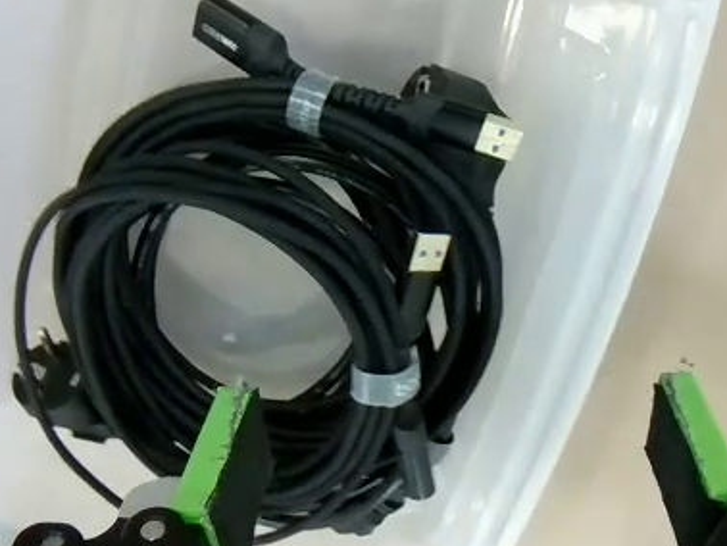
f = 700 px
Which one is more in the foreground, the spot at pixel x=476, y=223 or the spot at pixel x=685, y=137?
the spot at pixel x=476, y=223
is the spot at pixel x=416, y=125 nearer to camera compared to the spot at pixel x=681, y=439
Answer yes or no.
no
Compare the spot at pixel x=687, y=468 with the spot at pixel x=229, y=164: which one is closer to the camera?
the spot at pixel x=687, y=468
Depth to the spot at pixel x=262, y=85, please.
~209 mm
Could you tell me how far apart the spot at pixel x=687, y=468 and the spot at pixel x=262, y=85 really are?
~161 mm
